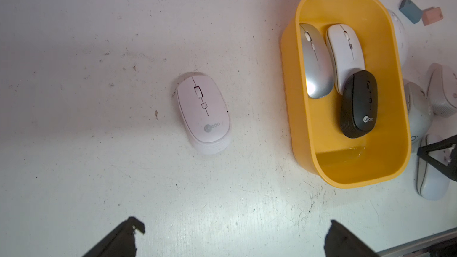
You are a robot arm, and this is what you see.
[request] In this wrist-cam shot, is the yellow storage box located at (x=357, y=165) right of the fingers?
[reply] Yes.
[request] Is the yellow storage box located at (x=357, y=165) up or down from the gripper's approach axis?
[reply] down
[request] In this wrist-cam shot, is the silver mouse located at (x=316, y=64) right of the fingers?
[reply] Yes.
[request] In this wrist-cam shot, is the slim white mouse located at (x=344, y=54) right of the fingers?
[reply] Yes.
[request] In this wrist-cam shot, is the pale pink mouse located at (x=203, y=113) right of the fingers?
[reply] No.
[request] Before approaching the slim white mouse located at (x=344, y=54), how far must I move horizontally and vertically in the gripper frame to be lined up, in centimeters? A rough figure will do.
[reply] right 18, up 4
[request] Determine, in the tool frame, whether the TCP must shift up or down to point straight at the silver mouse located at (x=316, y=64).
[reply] up
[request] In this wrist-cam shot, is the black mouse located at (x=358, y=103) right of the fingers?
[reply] Yes.
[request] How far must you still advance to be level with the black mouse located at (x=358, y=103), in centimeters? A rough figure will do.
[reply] 21
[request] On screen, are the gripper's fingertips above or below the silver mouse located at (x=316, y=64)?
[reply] Below.
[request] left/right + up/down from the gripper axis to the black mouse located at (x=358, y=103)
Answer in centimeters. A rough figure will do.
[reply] right 19, down 2
